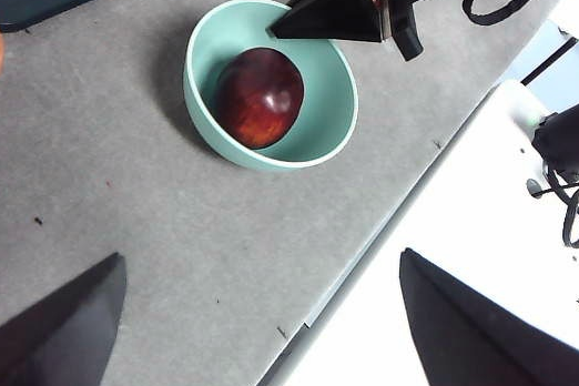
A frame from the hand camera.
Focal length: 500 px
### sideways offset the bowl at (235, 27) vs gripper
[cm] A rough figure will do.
left: 2

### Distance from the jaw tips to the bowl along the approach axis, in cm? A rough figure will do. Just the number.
25

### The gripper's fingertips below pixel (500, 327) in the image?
no

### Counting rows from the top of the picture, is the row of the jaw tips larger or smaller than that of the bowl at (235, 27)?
larger

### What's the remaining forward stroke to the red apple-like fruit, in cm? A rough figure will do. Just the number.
19

